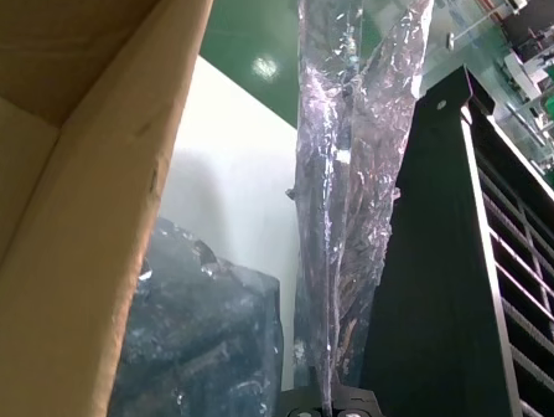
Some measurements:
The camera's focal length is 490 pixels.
Prompt: What distance is the point at x=17, y=50 from the camera at in inches? Round it. Just the number.
Response: 10

Prompt: What distance is the point at x=27, y=158 from the camera at in inches? Round it. Just the number.
Response: 11

Prompt: What distance is the point at x=460, y=108 from the camera at in inches? Round it. Just the number.
Response: 16

Prompt: What distance is the point at x=460, y=81 from the camera at in inches? Round it. Just the number.
Response: 17

Prompt: What distance is the point at x=267, y=20 from the camera at in inches? Round it. Just the number.
Response: 89

Prompt: What distance is the point at x=134, y=171 from the camera at in inches? Round it. Just the number.
Response: 6

Prompt: how far away is the point at x=405, y=349 from the point at x=17, y=50
[inches] Round it. Just the number.
Response: 11

Prompt: The point at x=27, y=158 from the point at x=460, y=108, distance in inches? Round it. Just the number.
Response: 13

